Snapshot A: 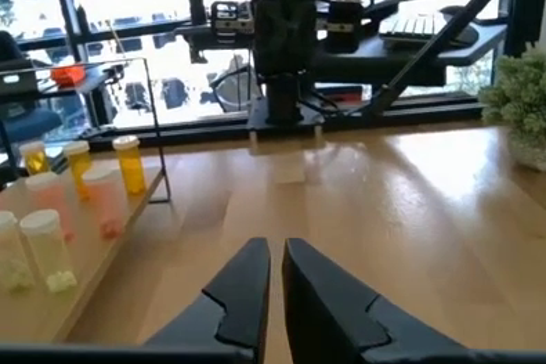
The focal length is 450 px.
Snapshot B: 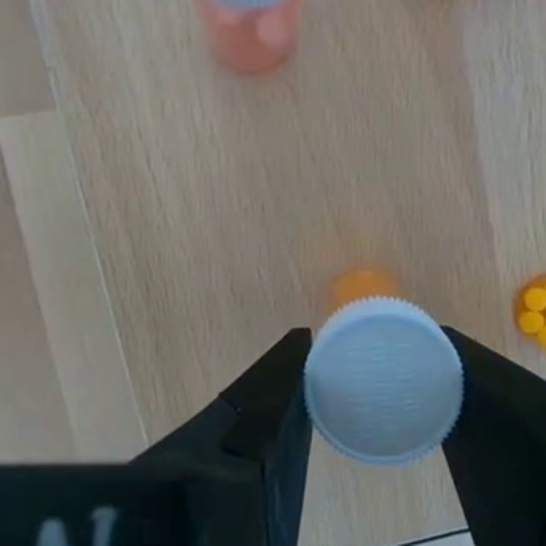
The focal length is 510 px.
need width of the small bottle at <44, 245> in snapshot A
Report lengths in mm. Close to 27 mm.
